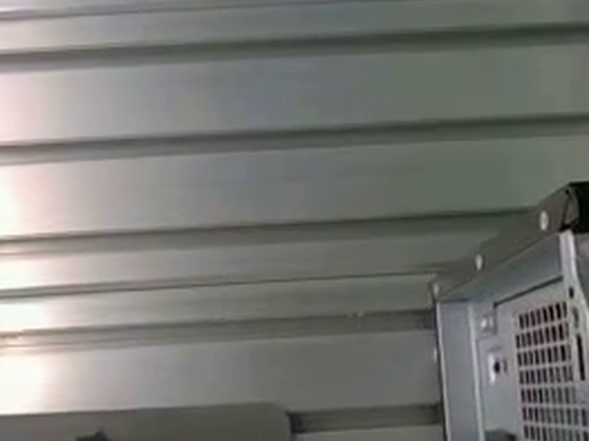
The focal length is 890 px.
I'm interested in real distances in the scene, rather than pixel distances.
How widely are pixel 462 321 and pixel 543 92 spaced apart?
10.6cm

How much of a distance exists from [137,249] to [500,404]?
0.16m

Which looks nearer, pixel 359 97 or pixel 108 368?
pixel 108 368

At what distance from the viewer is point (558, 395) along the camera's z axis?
10.24 inches

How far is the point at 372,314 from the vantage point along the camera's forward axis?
1.205 feet

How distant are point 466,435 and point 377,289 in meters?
0.07

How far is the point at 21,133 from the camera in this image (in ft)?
1.24

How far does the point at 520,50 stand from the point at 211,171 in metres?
0.14

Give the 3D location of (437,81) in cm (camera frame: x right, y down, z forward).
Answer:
(6.0, -5.7, 38.7)

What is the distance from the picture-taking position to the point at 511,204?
37.8 centimetres

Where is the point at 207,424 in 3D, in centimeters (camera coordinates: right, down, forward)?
(-3.5, 8.2, 35.0)

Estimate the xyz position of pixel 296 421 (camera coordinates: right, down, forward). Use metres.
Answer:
(0.001, 0.083, 0.357)

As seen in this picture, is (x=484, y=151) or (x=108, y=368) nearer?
(x=108, y=368)

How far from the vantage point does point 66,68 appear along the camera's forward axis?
38.3 centimetres

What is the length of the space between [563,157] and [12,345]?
24.3 centimetres

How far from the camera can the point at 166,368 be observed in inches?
14.14

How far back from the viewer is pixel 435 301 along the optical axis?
1.193ft

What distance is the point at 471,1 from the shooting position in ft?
1.29

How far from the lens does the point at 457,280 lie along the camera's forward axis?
0.32 m

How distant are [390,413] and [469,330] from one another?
0.05m
